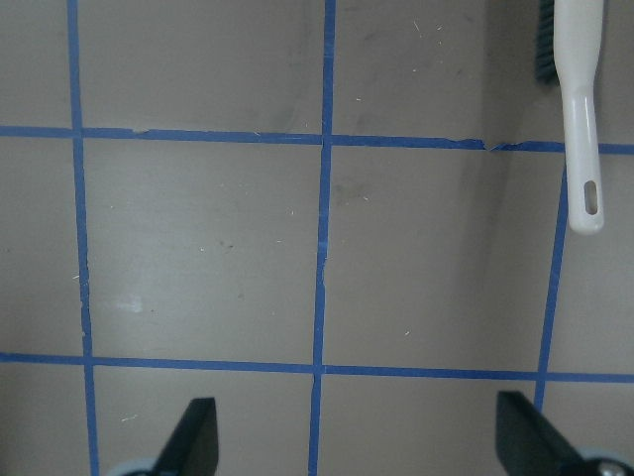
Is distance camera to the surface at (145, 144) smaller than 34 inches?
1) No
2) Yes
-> 2
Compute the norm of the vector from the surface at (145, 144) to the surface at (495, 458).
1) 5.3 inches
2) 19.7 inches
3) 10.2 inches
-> 2
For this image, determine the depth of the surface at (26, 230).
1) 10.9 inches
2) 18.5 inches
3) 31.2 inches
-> 2
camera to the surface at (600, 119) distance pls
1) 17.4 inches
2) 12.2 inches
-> 1
